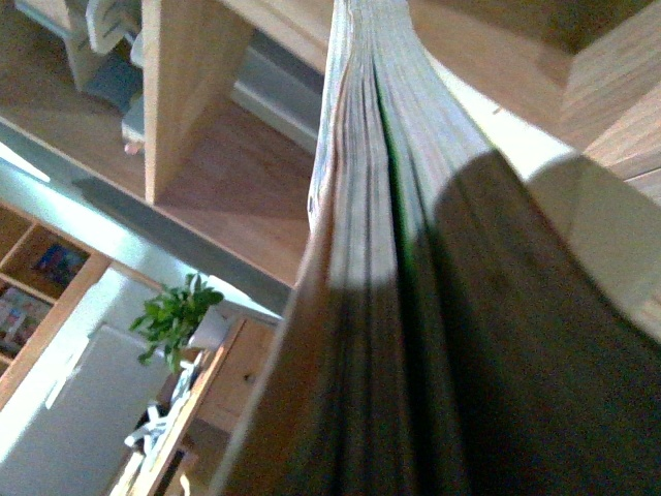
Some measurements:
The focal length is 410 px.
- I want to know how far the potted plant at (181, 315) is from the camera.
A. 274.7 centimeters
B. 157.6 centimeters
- B
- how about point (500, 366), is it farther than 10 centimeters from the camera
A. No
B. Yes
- A
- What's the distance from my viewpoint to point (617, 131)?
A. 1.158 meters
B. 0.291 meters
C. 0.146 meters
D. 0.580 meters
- B
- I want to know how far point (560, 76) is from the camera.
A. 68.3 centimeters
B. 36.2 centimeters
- B
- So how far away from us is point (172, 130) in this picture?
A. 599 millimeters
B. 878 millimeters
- A
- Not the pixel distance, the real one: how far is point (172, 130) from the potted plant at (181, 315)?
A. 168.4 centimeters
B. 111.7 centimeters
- B
